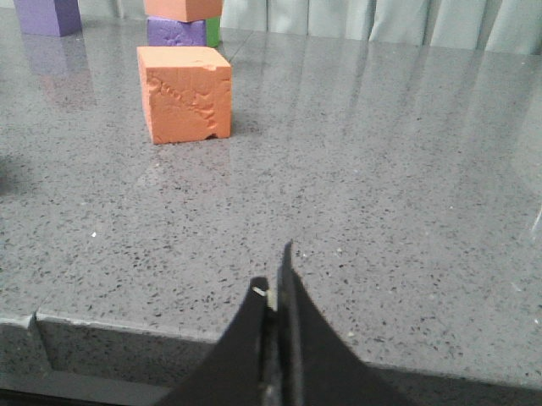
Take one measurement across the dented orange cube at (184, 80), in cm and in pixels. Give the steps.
Real size ≈ 7.9 cm
Edge pixels: (184, 46), (184, 141)
Size in pixels = 141 - 46 = 95 px
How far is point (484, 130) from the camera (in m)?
0.39
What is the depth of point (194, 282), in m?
0.20
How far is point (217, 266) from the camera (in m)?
0.21
